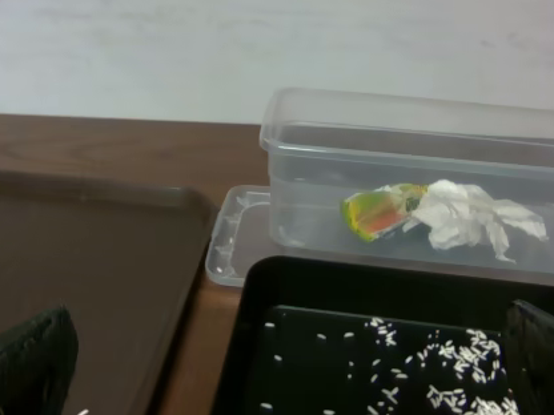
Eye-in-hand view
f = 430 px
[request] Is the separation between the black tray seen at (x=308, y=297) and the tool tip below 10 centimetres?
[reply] No.
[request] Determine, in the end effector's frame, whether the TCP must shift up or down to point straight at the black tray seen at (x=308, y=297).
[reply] Down.
